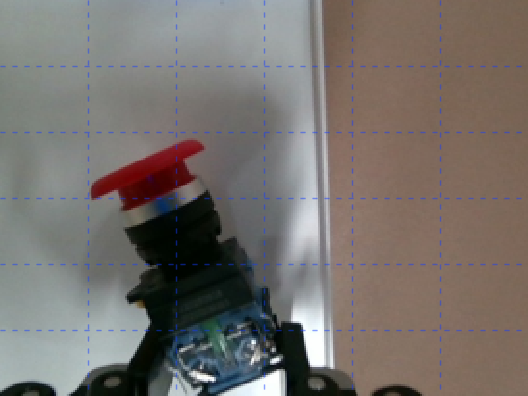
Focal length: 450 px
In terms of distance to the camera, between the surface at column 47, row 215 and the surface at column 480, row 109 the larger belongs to the surface at column 480, row 109.
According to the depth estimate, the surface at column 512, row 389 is 33 cm from the camera.
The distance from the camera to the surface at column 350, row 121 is 31 cm.
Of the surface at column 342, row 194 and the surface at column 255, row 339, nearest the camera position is the surface at column 255, row 339.
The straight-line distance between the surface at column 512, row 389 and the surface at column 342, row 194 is 20 cm.
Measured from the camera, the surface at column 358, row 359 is 33 cm away.
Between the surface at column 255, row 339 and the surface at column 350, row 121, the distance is 21 cm.
